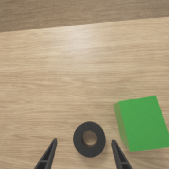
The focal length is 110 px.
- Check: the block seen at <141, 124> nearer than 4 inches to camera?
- No
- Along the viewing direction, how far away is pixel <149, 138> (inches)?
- Its depth is about 6.0 inches.
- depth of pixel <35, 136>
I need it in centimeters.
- Somewhere near 25.2 centimeters.
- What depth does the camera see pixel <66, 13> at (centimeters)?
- 121.8 centimeters or so.
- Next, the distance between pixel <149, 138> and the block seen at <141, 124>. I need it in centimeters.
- 2.1 centimeters
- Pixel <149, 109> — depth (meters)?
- Maybe 0.162 meters.
